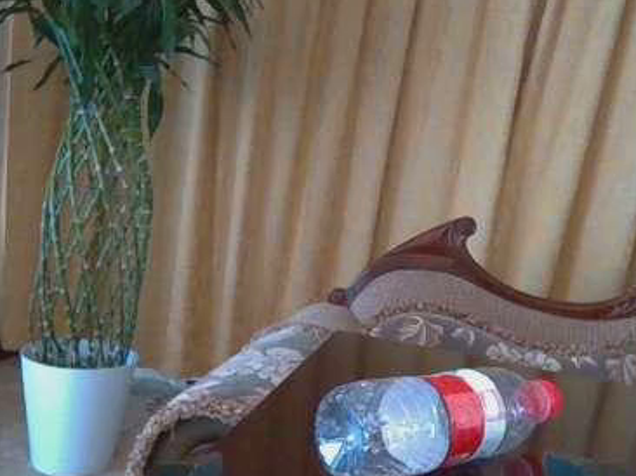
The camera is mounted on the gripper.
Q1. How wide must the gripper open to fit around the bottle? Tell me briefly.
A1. Just about 6 cm.

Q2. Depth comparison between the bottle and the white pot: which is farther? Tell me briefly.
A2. I'd go with the white pot.

